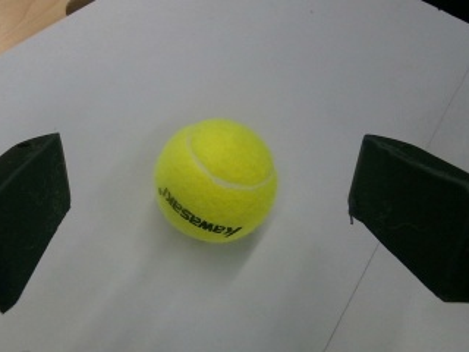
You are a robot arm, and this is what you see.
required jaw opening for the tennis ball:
0.061 meters
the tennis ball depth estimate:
0.146 meters
